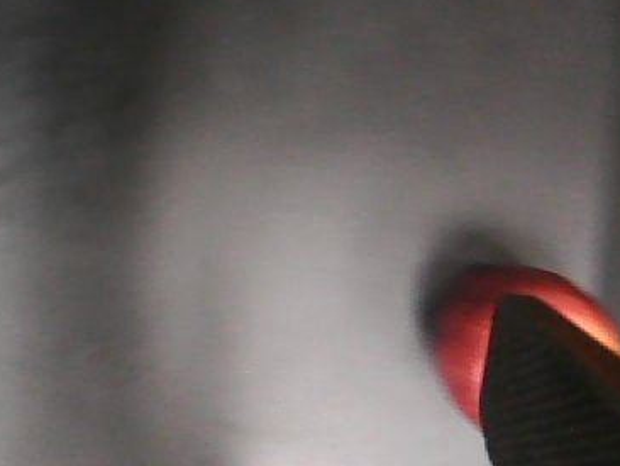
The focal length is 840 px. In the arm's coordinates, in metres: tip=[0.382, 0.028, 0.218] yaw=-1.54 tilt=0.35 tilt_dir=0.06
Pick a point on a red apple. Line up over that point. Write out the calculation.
Red apple: at (463, 321)
Going straight down, the gripper lands at: (224, 186)
Offset right in the image ≈ 0.110 m
Offset up in the image ≈ -0.055 m
Image right, in the arm's axes = (cos(yaw), sin(yaw)) = (cos(-1.54), sin(-1.54)) = (0.031, -1.000)
Image up, in the arm's axes = (-sin(yaw), cos(yaw)) = (1.000, 0.031)
Move = offset right × image right + offset up × image up = 0.110 × (0.031, -1.000) + (-0.055) × (1.000, 0.031) = (-0.052, -0.112) m
Goal = tip + move = (0.382, 0.028) + (-0.052, -0.112) = (0.330, -0.084) m
Length of the move = √((-0.052)² + (-0.112)²) = 0.123 m
Already lined up (within 0.02 m)? 0.123 ≥ 0.02, so no
